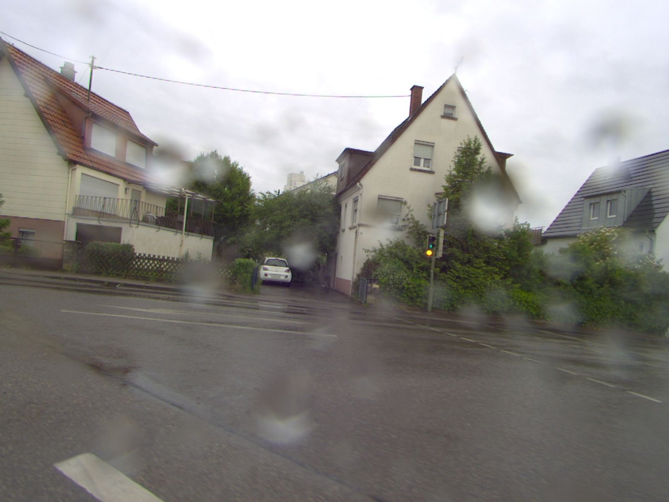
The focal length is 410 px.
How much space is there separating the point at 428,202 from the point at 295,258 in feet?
29.7

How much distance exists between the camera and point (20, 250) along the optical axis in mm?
15781

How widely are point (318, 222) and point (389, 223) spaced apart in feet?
17.7

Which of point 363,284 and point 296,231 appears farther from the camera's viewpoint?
point 296,231

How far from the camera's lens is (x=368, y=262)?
63.9ft

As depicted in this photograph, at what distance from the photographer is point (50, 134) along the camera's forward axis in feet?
57.7

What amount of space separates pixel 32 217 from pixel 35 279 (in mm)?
7249

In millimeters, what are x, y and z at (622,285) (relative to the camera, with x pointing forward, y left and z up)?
(18615, -13072, -1508)

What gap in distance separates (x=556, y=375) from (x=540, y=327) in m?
9.75

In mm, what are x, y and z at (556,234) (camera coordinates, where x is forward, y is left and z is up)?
(30278, -16342, 1163)

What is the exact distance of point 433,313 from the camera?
1671cm

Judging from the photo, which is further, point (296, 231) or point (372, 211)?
point (296, 231)

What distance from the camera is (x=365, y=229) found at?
773 inches

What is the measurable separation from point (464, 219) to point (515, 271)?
3375 millimetres

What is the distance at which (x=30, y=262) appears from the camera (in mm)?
14493

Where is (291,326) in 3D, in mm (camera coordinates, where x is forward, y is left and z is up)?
(9218, 959, -1631)

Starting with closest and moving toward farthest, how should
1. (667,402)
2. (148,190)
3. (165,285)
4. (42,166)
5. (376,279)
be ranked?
1. (667,402)
2. (165,285)
3. (376,279)
4. (42,166)
5. (148,190)

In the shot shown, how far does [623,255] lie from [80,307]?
23439mm

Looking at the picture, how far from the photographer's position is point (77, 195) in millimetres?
18075

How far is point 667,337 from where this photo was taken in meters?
19.2

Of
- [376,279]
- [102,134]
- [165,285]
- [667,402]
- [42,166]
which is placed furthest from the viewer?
[102,134]

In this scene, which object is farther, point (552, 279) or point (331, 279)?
point (331, 279)

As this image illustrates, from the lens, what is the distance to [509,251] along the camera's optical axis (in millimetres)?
17428
